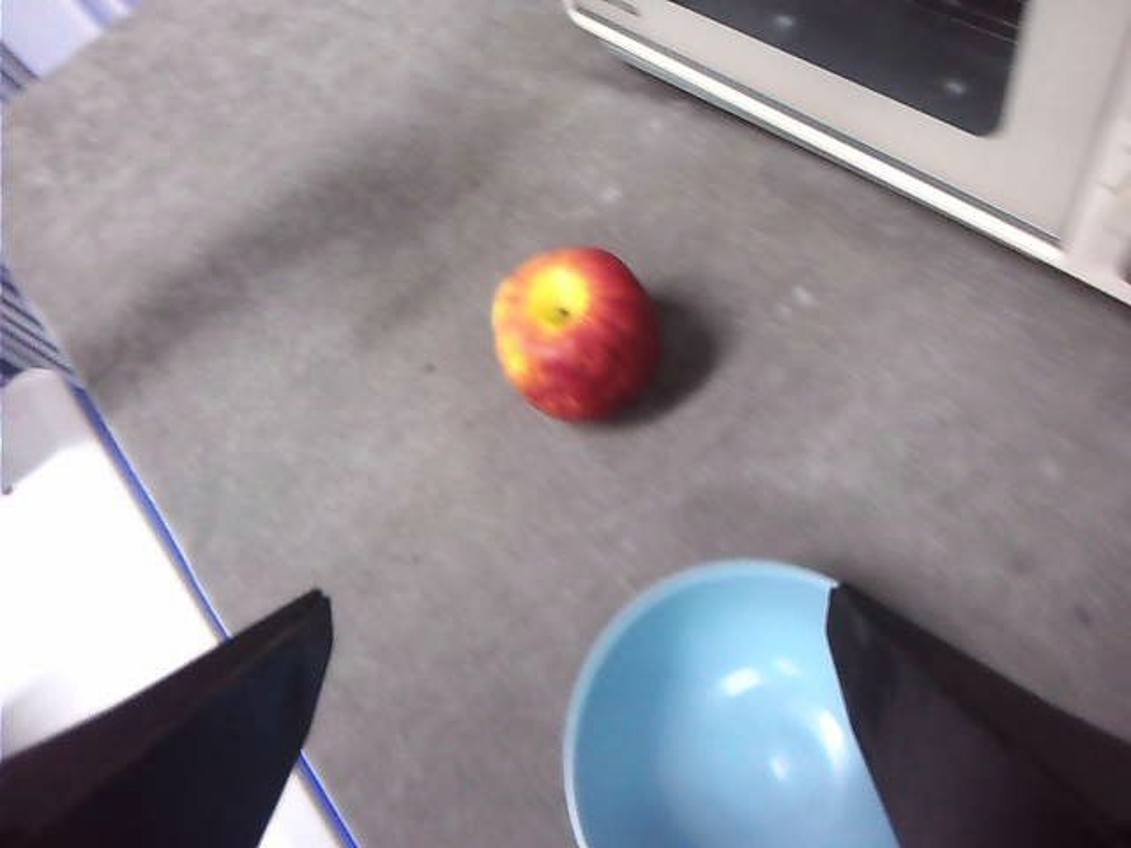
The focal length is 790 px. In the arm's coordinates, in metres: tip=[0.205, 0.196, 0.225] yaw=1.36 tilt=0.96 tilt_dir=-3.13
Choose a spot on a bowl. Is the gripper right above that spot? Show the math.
Bowl: pixel (725, 709)
Spot straight below the gripper: (738, 786)
Gap right in the picture ≈ -0.002 m
Gap up in the picture ≈ 0.024 m
Picture right, in the arm's axes = (cos(yaw), sin(yaw)) = (cos(1.36), sin(1.36)) = (0.209, 0.978)
Picture up, in the arm's axes = (-sin(yaw), cos(yaw)) = (-0.978, 0.209)
Move = gap right · picture right + gap up · picture up = -0.002 · (0.209, 0.978) + 0.024 · (-0.978, 0.209) = (-0.024, 0.003) m
Goal = tip + move = (0.205, 0.196) + (-0.024, 0.003) = (0.181, 0.199) m
Distance to move = √((-0.024)² + 0.003²) = 0.024 m
Lined up (within 0.02 m)? 0.024 ≥ 0.02, so no
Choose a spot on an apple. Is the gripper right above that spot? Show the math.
Apple: pixel (575, 334)
Spot straight below the gripper: (738, 786)
Gap right in the picture ≈ -0.043 m
Gap up in the picture ≈ 0.162 m
Picture right, in the arm's axes = (cos(yaw), sin(yaw)) = (cos(1.36), sin(1.36)) = (0.209, 0.978)
Picture up, in the arm's axes = (-sin(yaw), cos(yaw)) = (-0.978, 0.209)
Move = gap right · picture right + gap up · picture up = -0.043 · (0.209, 0.978) + 0.162 · (-0.978, 0.209) = (-0.167, -0.008) m
Goal = tip + move = (0.205, 0.196) + (-0.167, -0.008) = (0.038, 0.188) m
Distance to move = √((-0.167)² + (-0.008)²) = 0.167 m
Lined up (within 0.02 m)? 0.167 ≥ 0.02, so no
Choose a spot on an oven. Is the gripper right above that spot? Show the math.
Oven: pixel (919, 90)
Spot straight below the gripper: (738, 786)
Gap right in the picture ≈ 0.102 m
Gap up in the picture ≈ 0.235 m
Picture right, in the arm's axes = (cos(yaw), sin(yaw)) = (cos(1.36), sin(1.36)) = (0.209, 0.978)
Picture up, in the arm's axes = (-sin(yaw), cos(yaw)) = (-0.978, 0.209)
Move = gap right · picture right + gap up · picture up = 0.102 · (0.209, 0.978) + 0.235 · (-0.978, 0.209) = (-0.209, 0.149) m
Goal = tip + move = (0.205, 0.196) + (-0.209, 0.149) = (-0.004, 0.345) m
Distance to move = √((-0.209)² + 0.149²) = 0.257 m
Lined up (within 0.02 m)? 0.257 ≥ 0.02, so no
